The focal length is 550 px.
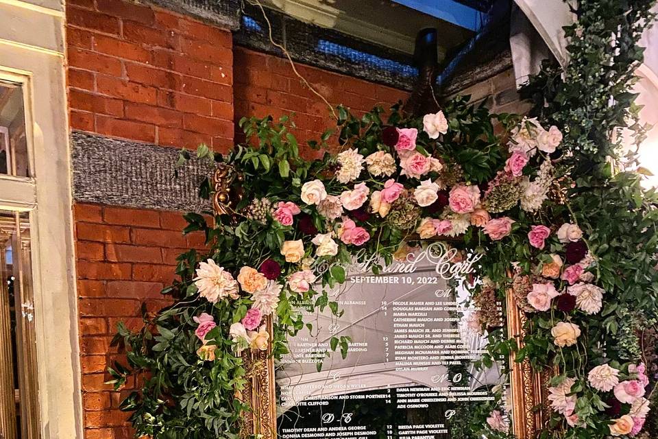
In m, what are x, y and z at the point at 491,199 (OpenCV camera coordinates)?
(0.57, -0.07, 1.94)

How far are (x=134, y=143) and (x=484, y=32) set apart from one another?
1859 mm

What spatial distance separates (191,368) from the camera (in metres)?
1.78

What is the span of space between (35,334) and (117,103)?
0.85 metres

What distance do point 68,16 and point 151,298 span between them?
1.04m

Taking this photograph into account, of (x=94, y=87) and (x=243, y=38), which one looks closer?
(x=94, y=87)

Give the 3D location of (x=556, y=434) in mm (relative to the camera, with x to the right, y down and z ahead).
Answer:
(813, 769, 1969)

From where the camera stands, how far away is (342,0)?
2.66 meters

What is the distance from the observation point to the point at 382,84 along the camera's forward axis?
2.83 metres

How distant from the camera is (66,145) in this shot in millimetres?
1941

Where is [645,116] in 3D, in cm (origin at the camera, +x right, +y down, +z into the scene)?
(137, -44, 239)

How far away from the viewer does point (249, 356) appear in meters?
1.83

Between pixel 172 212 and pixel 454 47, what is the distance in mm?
1770

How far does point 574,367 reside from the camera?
76.8 inches

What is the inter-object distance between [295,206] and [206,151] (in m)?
0.33

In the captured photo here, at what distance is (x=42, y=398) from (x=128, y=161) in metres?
0.86

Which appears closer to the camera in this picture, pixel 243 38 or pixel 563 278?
pixel 563 278

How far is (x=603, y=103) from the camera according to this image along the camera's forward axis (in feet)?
6.45

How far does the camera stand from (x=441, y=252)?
6.66 ft

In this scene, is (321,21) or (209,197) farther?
(321,21)

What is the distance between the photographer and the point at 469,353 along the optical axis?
2021 millimetres
